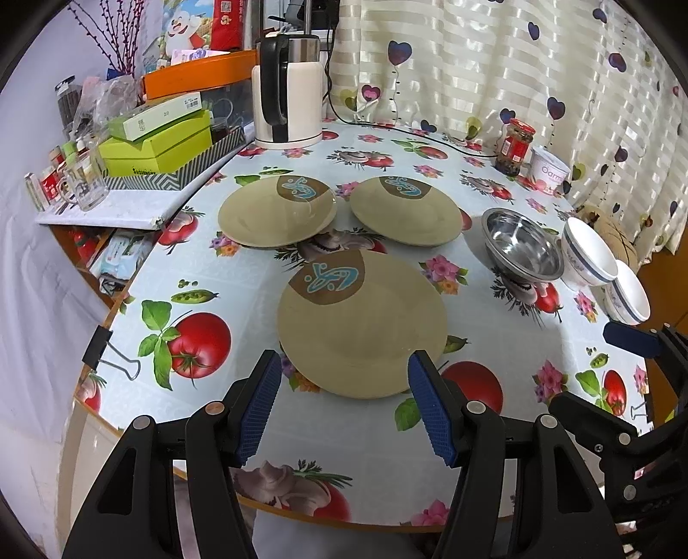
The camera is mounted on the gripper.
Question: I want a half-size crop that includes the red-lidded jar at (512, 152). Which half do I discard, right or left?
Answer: left

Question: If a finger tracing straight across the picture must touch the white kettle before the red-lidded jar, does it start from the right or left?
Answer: left

